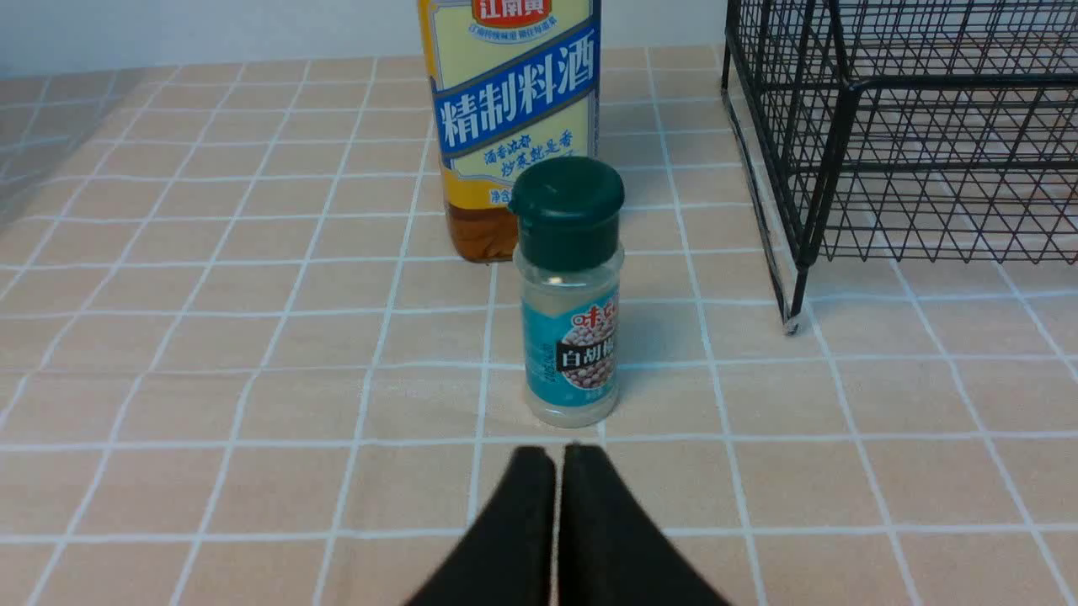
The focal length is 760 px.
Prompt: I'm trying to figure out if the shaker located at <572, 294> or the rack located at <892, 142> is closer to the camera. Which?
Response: shaker

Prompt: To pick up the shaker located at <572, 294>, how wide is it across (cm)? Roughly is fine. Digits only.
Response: 3

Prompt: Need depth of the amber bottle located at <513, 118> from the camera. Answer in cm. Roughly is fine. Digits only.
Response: 33

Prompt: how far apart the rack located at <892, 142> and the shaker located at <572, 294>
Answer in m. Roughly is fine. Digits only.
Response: 0.29

